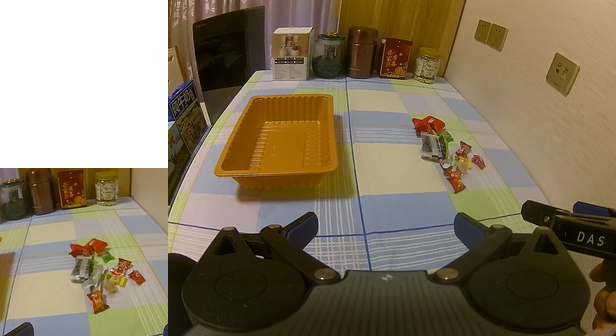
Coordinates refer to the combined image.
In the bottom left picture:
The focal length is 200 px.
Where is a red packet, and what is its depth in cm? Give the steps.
Pixel: (98, 302)
Edges: (94, 291), (102, 311)
Span in pixels = √((102 - 94)² + (311 - 291)²) = 22 px
Actual span ≈ 4.6 cm
Depth = focal length · actual span / span in pixels = 200 · 4.6 / 22 = 41.8 cm
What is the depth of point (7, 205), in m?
0.737
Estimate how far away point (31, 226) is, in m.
0.725
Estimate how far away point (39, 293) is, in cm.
44.4
